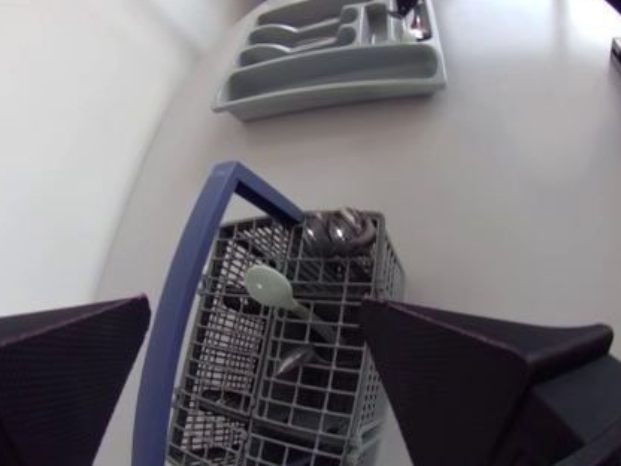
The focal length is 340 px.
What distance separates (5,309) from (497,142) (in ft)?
2.444

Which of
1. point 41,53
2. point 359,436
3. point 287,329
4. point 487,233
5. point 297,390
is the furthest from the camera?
point 41,53

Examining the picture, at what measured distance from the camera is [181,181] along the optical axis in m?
0.550

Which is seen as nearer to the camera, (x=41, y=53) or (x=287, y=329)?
(x=287, y=329)

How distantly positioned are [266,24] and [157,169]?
1.232 ft

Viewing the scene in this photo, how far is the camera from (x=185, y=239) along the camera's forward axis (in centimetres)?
16.4

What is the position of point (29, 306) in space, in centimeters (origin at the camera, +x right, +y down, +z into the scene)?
(-46.5, 13.3, 41.4)

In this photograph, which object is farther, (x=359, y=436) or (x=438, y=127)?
(x=438, y=127)

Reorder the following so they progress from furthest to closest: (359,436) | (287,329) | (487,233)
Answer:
(487,233) > (287,329) > (359,436)

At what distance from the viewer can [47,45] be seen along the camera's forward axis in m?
0.422

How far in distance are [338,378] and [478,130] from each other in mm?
319

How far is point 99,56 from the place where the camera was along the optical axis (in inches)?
21.16

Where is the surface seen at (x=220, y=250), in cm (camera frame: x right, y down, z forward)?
(-7.7, 1.5, 28.3)

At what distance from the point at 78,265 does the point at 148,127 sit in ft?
1.140

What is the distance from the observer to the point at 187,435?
0.744 ft

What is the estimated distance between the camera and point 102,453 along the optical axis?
1.221 ft

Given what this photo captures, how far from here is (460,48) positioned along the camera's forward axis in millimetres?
415

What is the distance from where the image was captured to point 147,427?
0.126 m

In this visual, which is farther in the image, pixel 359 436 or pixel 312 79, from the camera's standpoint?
pixel 312 79

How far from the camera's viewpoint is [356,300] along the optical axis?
0.720 ft

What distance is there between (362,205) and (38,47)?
638mm

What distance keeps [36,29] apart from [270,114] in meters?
0.500

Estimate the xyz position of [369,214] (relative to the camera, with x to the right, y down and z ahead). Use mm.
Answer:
(42, -13, 237)
